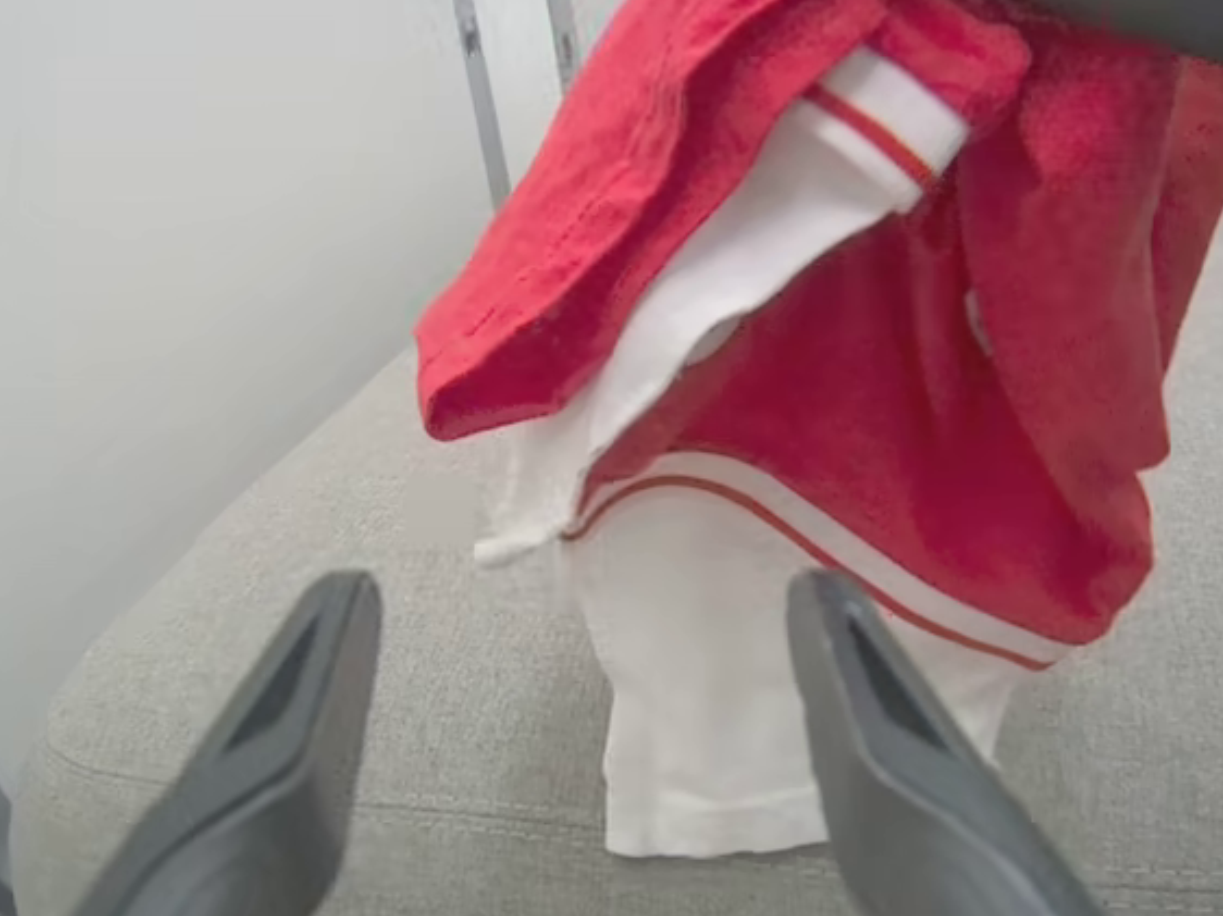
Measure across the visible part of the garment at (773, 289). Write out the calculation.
Real span ≈ 13.5 cm
Edge pixels: (493, 226), (1160, 377)
Span in the image = √((1160 − 493)² + (377 − 226)²) = 684 px
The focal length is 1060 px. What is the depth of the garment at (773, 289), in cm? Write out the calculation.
Distance from the camera = focal length × real span / span in the image = 1060 × 13.5 / 684 = 20.9 cm
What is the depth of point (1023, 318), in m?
0.20
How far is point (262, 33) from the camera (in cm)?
99.7
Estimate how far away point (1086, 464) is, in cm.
21.9
